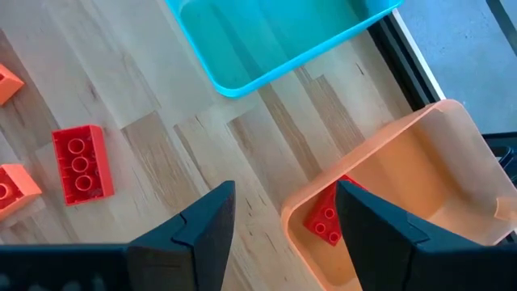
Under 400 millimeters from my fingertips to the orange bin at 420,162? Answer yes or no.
Yes.
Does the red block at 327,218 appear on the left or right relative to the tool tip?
It's right for the red block at 327,218.
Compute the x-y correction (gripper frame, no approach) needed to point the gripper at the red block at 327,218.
Aligning the claw with the red block at 327,218 in the end effector's frame takes 4.8 centimeters right and 9.3 centimeters down.
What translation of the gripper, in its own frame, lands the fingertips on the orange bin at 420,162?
Move the gripper 16.0 centimeters right, 6.1 centimeters down and 16.5 centimeters forward.
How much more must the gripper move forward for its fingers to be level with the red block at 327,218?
Estimated 10.9 centimeters.
